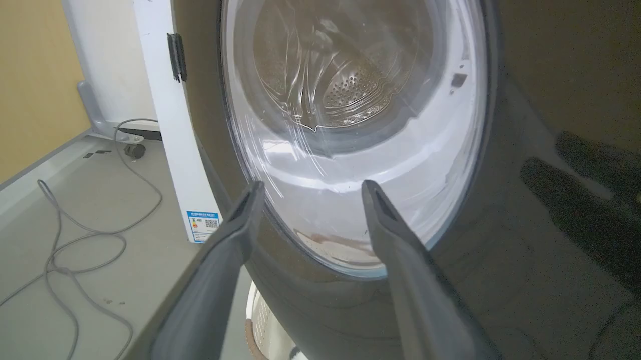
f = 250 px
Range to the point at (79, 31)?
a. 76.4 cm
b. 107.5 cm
a
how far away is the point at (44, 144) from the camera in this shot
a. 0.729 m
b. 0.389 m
a
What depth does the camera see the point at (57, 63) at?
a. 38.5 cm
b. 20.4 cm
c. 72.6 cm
c
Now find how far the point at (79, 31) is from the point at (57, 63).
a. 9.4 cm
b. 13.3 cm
b
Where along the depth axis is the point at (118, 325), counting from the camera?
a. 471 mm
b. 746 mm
a
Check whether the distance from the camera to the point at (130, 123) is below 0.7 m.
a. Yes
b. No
b
